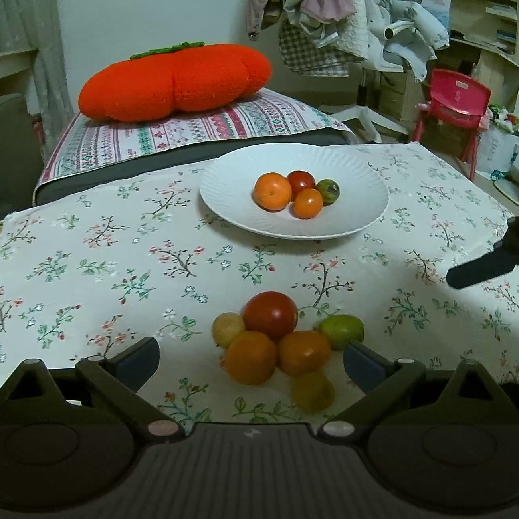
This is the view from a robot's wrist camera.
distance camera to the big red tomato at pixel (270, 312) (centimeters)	20.7
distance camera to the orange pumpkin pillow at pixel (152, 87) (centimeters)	36.2
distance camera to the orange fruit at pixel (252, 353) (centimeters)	18.6
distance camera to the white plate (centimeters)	34.5
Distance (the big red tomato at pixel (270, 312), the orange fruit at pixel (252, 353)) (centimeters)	3.5
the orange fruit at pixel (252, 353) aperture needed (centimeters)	3.4
